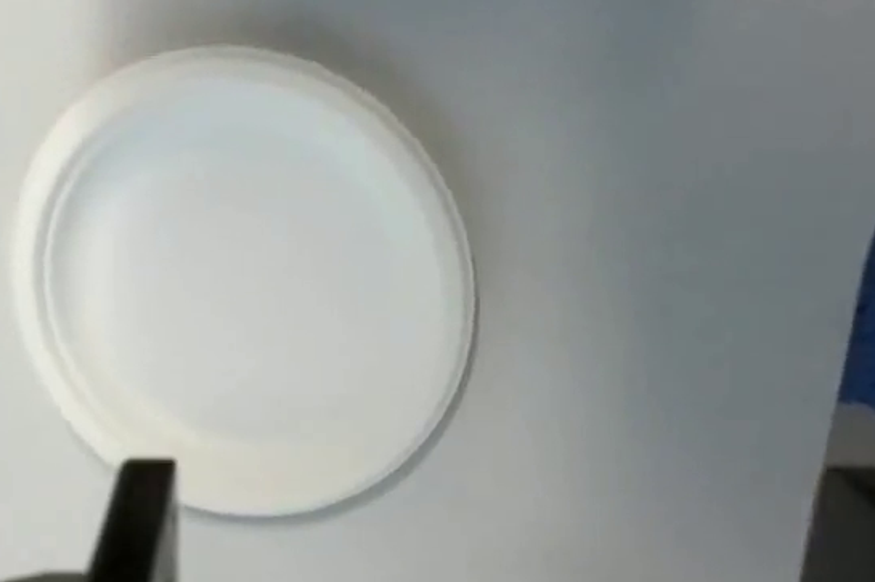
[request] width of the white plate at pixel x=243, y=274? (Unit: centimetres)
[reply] 14.8
